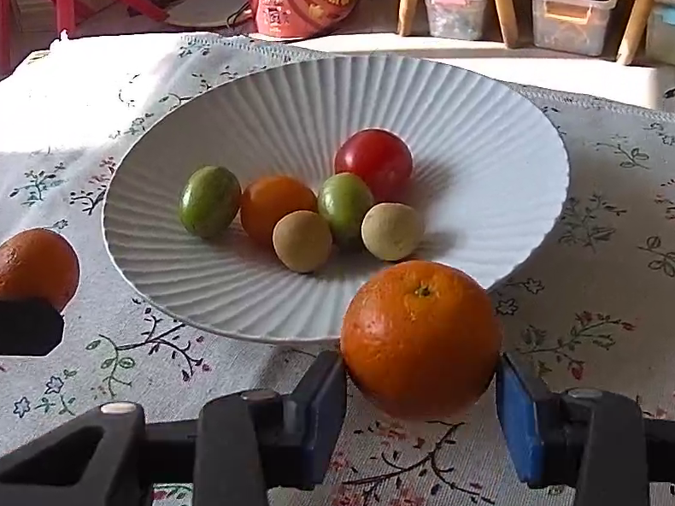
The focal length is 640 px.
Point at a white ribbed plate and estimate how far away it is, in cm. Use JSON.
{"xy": [489, 188], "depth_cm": 29.1}
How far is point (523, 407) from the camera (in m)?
0.105
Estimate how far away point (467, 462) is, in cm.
21.0
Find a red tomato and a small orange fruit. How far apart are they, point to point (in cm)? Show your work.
Red tomato: pixel (379, 157), depth ~ 29.8 cm
Small orange fruit: pixel (422, 331), depth ~ 12.9 cm
Difference across the image ~ 5.5 cm
Depth difference = 29.8 - 12.9 = 16.9 cm
Straight-line distance = sqrt(difference across the image**2 + depth difference**2) = sqrt(5.5**2 + 16.9**2) = 17.8 cm
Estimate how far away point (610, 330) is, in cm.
25.6
